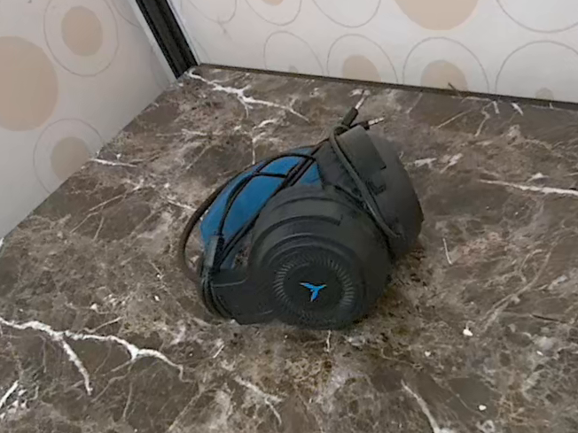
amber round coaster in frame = False.
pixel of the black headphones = (306,245)
